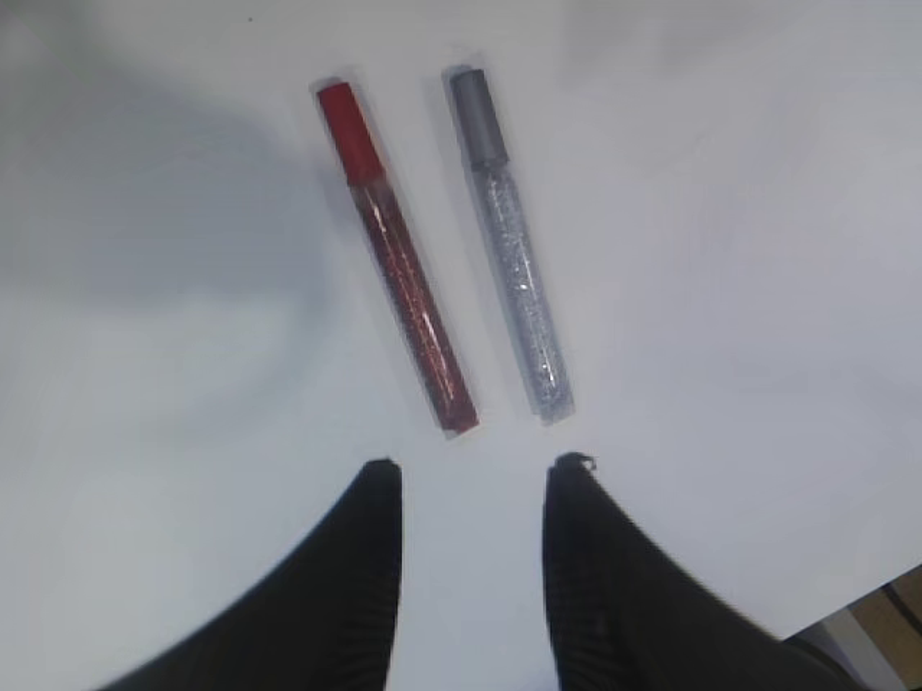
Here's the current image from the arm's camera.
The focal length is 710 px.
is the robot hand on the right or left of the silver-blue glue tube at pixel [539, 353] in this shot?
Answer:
left
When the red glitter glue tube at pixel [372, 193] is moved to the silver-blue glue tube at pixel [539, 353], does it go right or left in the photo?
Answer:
right
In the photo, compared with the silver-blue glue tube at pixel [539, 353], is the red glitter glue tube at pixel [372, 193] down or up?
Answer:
up
